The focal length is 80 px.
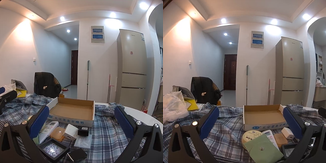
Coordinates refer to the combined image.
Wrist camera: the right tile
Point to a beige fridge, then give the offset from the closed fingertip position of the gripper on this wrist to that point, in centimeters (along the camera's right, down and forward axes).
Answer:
(291, 74), offset (86.5, -18.7, 111.8)

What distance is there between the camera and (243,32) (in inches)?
68.31

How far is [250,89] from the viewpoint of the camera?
1.805m

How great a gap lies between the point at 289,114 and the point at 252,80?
1.719 metres

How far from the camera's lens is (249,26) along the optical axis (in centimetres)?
170.8

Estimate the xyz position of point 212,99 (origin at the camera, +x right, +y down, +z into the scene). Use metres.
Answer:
(-0.642, 0.359, 1.403)

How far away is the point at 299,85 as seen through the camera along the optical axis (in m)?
1.245

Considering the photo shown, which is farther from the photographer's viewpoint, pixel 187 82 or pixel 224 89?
pixel 224 89

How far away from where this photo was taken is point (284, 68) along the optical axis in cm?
125.8

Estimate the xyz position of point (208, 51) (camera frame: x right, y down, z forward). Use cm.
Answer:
(-138.8, -117.4, 257.9)

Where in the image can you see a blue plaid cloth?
(226,131)

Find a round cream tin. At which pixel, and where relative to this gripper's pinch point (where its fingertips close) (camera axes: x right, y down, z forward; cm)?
(251, 136), offset (0.6, 12.3, 5.6)

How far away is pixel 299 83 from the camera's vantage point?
1.241 meters

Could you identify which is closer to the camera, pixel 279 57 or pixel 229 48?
pixel 279 57

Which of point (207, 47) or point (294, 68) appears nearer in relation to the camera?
point (294, 68)

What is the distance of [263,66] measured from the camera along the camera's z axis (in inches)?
69.24

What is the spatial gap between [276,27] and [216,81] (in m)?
3.293

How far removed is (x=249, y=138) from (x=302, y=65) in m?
1.606

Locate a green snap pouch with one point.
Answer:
(264, 149)

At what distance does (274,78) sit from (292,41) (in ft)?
3.153

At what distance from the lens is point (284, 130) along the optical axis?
0.707 feet
